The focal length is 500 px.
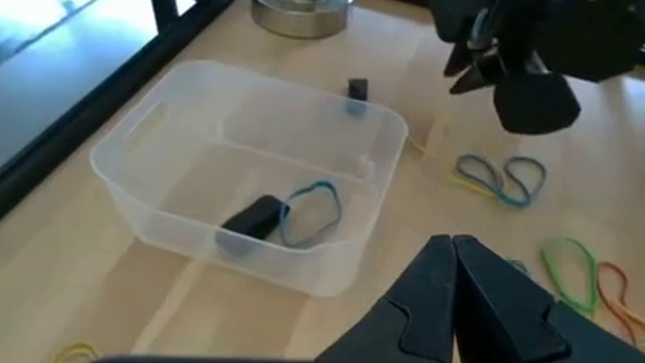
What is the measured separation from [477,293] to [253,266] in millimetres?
304

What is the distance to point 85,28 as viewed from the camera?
92.25 inches

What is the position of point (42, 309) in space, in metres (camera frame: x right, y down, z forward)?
(-0.186, 0.086, 0.363)

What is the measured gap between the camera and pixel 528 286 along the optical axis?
75 mm

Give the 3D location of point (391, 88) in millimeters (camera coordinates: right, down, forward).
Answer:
(78, -104, 550)

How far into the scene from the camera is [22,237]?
402mm

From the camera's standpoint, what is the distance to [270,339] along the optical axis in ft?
1.153

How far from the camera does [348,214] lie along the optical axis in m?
0.426

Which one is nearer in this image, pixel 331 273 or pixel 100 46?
pixel 331 273

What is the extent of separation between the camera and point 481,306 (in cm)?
7.7

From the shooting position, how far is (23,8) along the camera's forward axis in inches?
95.75

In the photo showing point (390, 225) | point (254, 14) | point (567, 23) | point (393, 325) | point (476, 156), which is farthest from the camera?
point (254, 14)

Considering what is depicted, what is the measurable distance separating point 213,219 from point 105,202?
0.087 metres

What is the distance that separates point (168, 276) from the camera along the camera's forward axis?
383mm

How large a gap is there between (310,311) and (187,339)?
0.084 m

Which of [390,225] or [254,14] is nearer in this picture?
[390,225]

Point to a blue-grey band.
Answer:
[307, 205]

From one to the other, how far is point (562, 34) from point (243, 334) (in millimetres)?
283
